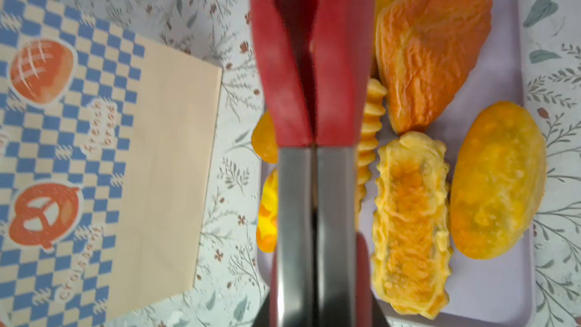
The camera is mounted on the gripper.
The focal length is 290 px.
jaw tip to the paper bag @ (45, 149) distance = 28.9 cm.
